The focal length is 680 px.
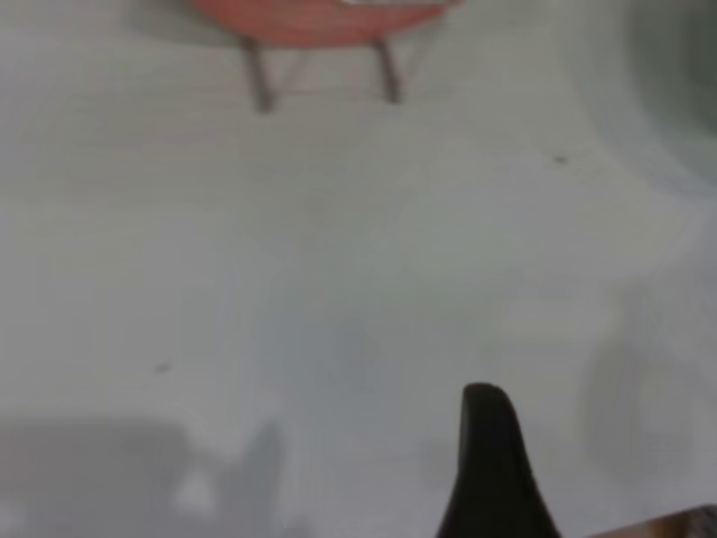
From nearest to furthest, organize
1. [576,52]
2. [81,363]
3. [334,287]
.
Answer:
1. [81,363]
2. [334,287]
3. [576,52]

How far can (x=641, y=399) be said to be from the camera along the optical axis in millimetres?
442

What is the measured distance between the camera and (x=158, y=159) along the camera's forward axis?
0.374m

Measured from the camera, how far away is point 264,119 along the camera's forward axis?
400 mm

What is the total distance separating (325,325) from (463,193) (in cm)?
12.6

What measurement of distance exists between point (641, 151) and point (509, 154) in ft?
0.353

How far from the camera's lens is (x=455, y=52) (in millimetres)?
456

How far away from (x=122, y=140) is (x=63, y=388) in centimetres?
13.3

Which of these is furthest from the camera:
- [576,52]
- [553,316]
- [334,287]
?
[576,52]

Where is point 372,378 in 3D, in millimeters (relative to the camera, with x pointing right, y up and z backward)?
(3, -57, -386)

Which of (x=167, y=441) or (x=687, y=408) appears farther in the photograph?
(x=687, y=408)

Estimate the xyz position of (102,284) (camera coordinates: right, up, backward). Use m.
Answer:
(-0.134, -0.004, -0.350)

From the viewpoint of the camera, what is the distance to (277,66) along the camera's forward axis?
16.15 inches

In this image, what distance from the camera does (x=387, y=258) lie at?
0.406 m

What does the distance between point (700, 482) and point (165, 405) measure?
338 millimetres

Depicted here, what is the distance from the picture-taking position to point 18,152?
0.351m

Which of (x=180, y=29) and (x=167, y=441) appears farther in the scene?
(x=180, y=29)

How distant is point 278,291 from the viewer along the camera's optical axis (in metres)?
0.379

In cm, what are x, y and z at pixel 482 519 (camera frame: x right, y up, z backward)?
(1.4, -3.0, -8.6)

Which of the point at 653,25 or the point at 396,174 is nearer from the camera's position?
the point at 396,174

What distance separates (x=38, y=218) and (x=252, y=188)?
0.110 meters

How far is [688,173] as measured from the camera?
49.9 centimetres

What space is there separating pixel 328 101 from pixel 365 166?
45 millimetres
